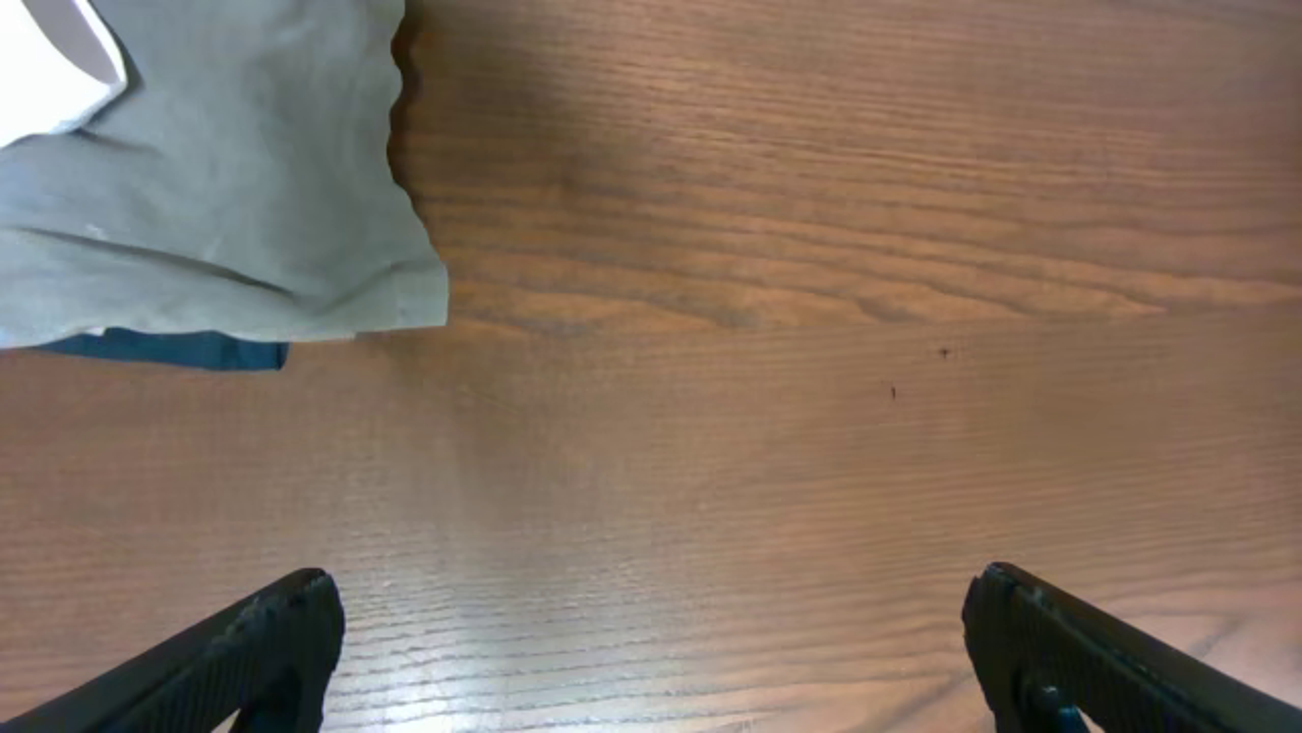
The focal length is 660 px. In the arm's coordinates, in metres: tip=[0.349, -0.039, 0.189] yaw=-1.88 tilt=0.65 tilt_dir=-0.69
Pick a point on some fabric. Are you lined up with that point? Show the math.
Fabric: at (210, 214)
Where the gripper would land if lowered vertically: (526, 506)
Offset right in the picture ≈ -0.105 m
Offset up in the picture ≈ 0.092 m
Picture right, in the arm's axes = (cos(yaw), sin(yaw)) = (cos(-1.88), sin(-1.88)) = (-0.304, -0.953)
Picture up, in the arm's axes = (-sin(yaw), cos(yaw)) = (0.953, -0.304)
Move = offset right * picture right + offset up * picture up = -0.105 * (-0.304, -0.953) + 0.092 * (0.953, -0.304) = (0.120, 0.072) m
Target = tip + move = (0.349, -0.039) + (0.120, 0.072) = (0.469, 0.033) m
Length of the move = sqrt(0.120^2 + 0.072^2) = 0.140 m
Lined up (within 0.02 m)? 0.140 >= 0.02, so no
